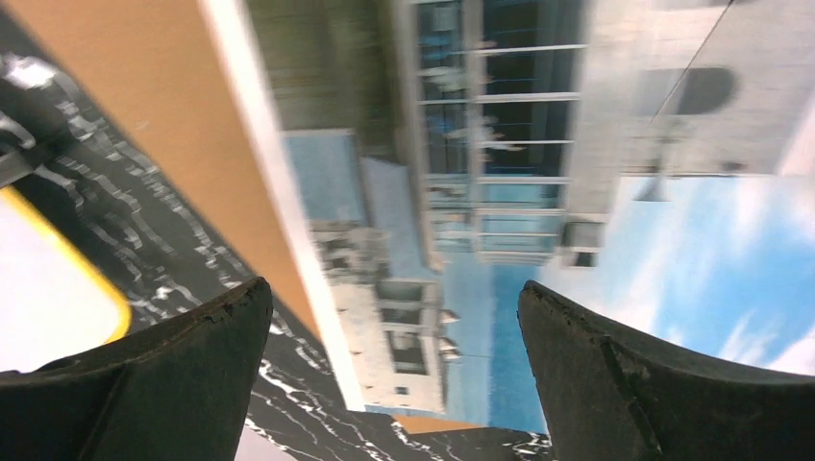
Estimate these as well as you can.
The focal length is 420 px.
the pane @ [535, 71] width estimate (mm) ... 14
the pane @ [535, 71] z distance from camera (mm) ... 150
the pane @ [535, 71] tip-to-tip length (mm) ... 30
